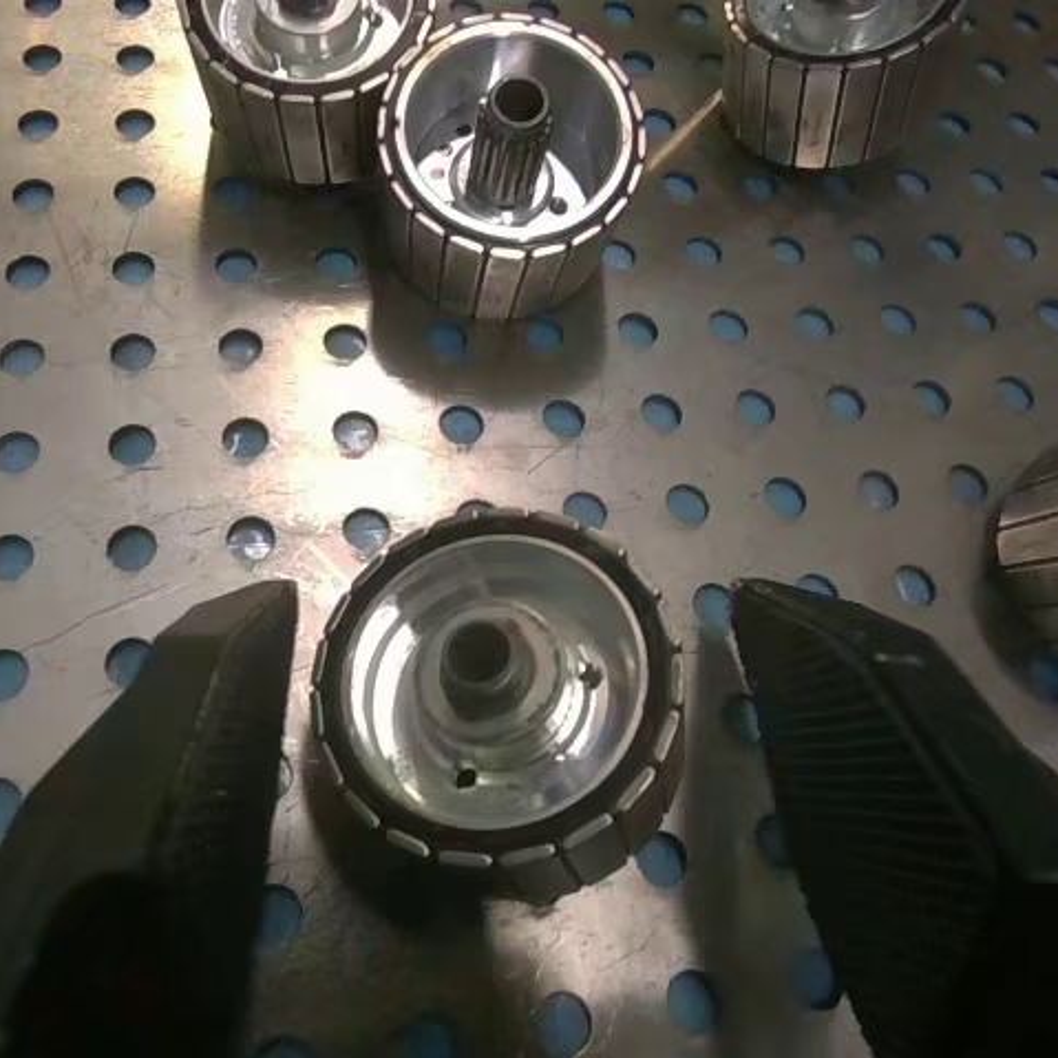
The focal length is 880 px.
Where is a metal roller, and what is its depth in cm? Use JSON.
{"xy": [827, 87], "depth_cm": 13.6}
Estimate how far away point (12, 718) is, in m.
0.103
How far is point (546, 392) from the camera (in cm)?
13.0
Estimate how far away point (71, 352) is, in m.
0.123
